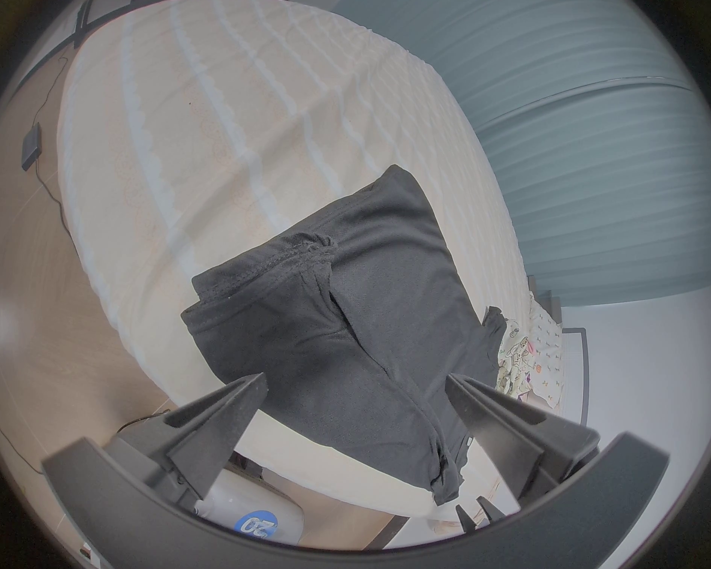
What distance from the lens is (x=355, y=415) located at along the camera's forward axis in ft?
0.539

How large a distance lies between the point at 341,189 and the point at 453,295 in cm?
24.3

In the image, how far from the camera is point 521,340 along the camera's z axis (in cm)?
46.0

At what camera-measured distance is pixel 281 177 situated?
0.156m

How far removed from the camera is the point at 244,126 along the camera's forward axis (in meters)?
0.135

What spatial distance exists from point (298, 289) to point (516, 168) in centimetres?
162.9

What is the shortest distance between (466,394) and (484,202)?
720 millimetres

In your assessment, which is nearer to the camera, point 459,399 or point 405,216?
point 459,399

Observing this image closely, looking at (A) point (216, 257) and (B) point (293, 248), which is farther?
(B) point (293, 248)

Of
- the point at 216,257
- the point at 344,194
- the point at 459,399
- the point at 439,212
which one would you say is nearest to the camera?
the point at 459,399

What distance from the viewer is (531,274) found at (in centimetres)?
136.6

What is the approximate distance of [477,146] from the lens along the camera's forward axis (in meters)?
0.750

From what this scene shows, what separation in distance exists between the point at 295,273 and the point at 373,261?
0.291ft

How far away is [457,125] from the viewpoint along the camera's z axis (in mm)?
582

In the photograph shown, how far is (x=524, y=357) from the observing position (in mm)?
514

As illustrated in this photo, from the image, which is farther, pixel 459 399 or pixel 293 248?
pixel 293 248

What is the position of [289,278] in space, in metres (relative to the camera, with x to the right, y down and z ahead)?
(-0.051, -0.004, 0.145)

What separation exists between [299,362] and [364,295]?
0.292 ft

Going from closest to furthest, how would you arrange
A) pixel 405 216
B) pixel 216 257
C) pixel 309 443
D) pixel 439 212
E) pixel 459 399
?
1. pixel 459 399
2. pixel 216 257
3. pixel 309 443
4. pixel 405 216
5. pixel 439 212

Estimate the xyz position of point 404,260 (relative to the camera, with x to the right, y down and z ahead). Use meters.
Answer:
(0.060, -0.030, 0.239)

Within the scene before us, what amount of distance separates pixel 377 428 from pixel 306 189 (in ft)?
0.828

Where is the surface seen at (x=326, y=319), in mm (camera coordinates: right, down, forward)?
(-25, 29, 162)

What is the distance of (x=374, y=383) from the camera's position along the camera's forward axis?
18.5 cm
